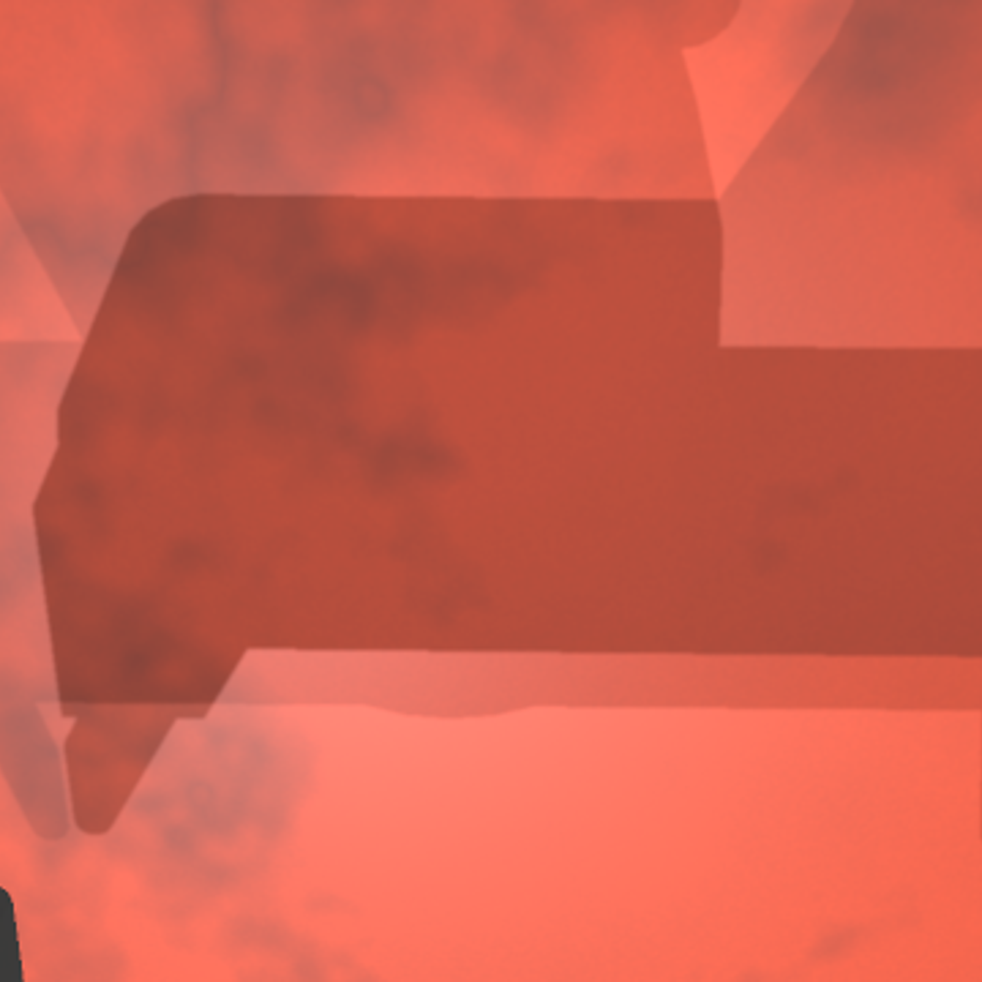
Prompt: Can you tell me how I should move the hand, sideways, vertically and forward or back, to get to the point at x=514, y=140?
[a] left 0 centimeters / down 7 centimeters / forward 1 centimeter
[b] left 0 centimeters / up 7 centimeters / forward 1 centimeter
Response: b

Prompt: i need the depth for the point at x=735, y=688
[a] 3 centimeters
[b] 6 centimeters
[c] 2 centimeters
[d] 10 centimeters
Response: d

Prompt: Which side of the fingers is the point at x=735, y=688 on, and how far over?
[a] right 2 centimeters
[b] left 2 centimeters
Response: a

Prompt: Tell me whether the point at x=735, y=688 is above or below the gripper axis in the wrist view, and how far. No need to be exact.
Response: up 2 centimeters

